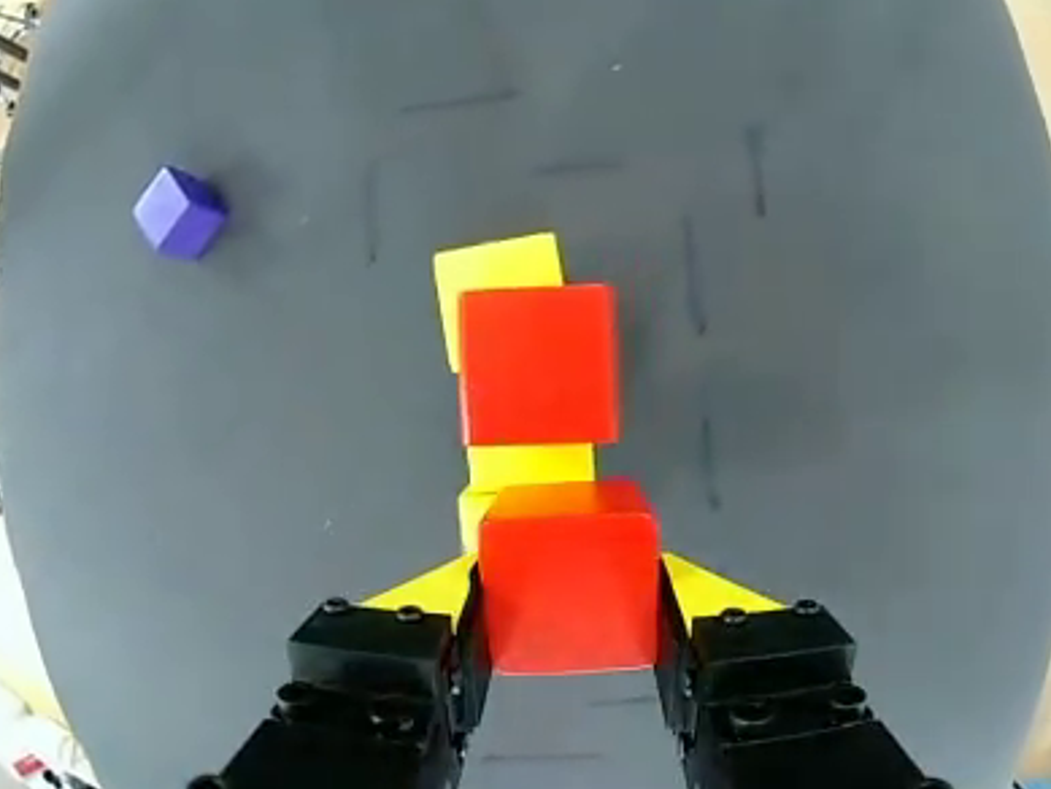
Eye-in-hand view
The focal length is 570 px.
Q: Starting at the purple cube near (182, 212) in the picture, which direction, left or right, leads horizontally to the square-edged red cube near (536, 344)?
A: Right.
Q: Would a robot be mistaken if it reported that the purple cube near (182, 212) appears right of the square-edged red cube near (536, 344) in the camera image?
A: Yes.
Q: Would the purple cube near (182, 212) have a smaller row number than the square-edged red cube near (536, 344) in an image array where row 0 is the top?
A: Yes.
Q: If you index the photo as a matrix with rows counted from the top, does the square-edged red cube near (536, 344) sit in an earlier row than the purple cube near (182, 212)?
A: No.
